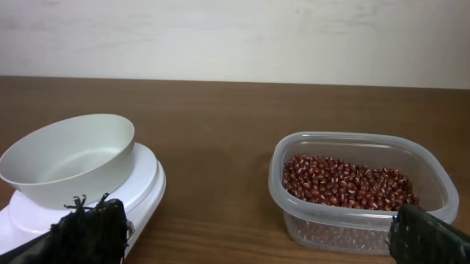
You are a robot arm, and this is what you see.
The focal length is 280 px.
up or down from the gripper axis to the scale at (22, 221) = down
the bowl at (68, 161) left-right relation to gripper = left
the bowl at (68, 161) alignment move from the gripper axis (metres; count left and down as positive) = [+0.23, +0.12]
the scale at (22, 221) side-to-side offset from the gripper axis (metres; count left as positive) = +0.23
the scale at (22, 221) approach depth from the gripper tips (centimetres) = 12
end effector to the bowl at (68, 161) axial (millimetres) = 199
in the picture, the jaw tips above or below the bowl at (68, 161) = below
